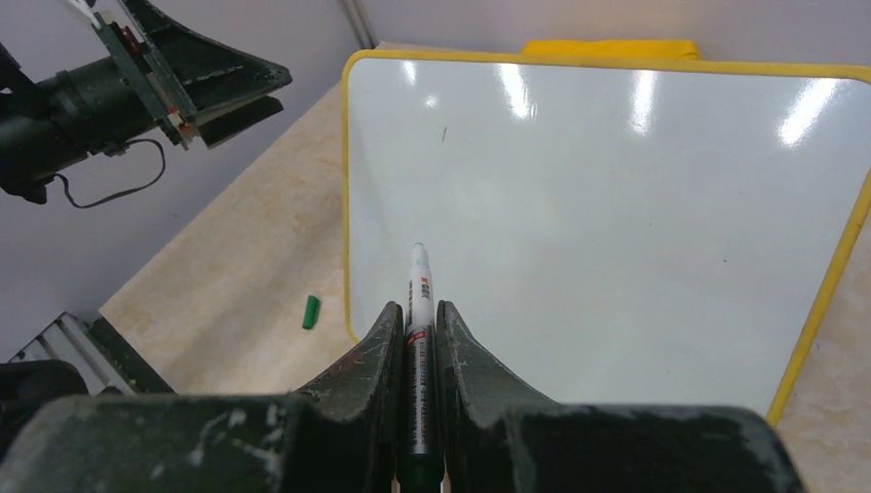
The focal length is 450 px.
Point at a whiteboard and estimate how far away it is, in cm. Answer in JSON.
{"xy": [625, 200], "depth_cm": 28.1}
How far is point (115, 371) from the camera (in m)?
0.57
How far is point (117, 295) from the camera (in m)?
0.66
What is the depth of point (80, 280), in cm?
66.9
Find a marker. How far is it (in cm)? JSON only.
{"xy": [421, 462], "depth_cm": 9.2}
